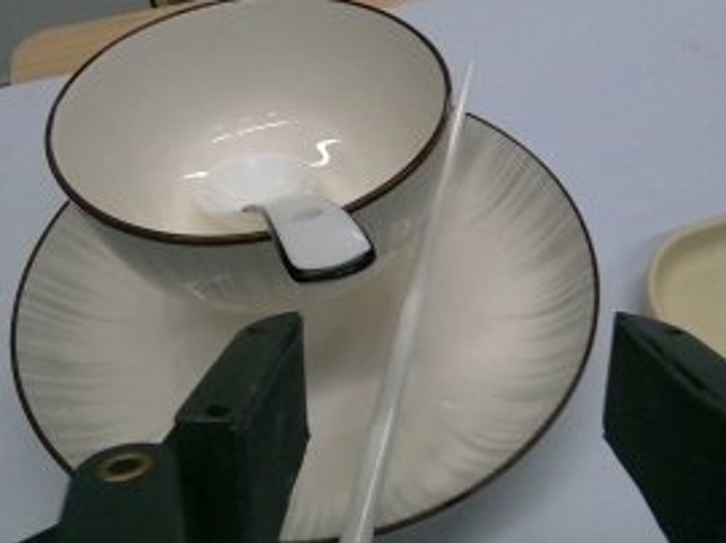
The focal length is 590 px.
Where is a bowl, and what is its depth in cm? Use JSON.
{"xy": [229, 119], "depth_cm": 20.7}
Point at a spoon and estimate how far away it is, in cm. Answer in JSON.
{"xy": [289, 221], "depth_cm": 12.3}
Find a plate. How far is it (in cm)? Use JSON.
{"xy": [512, 280], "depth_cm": 20.6}
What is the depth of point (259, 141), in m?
0.211
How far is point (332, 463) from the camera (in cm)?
17.2
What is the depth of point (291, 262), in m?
0.112
